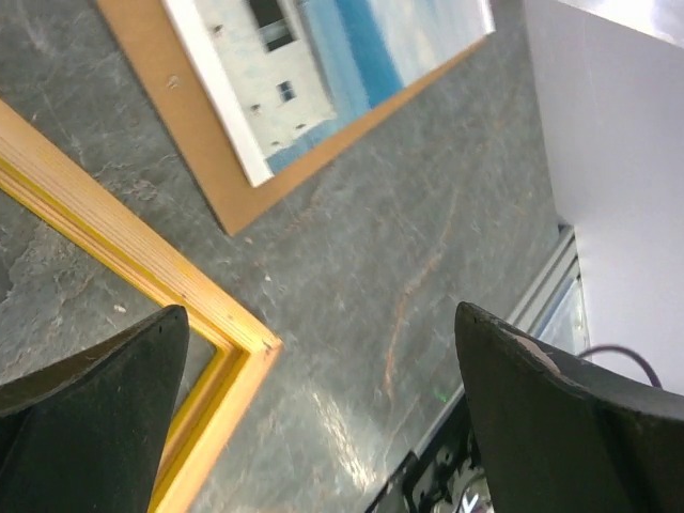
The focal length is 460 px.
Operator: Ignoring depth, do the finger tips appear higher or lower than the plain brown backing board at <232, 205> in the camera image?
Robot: lower
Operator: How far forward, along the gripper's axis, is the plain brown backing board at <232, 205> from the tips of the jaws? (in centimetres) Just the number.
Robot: 8.8
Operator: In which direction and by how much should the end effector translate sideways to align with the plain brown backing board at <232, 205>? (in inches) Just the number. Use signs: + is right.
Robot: -1.7
